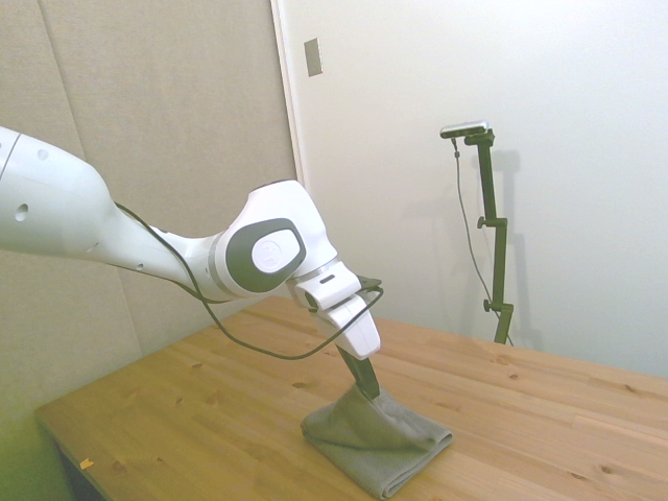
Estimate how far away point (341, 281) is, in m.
0.538
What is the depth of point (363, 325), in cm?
52.6
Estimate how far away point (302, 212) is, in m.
0.555
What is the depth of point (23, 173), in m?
0.352
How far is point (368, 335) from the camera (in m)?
0.527
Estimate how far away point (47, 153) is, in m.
0.373
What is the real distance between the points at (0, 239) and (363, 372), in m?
0.460
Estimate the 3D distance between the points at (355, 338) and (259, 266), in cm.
15.1
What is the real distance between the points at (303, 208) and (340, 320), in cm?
15.8
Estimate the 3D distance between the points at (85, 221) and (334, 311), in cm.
29.2
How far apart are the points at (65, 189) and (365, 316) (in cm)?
35.2
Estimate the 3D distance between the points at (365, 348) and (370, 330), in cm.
2.3
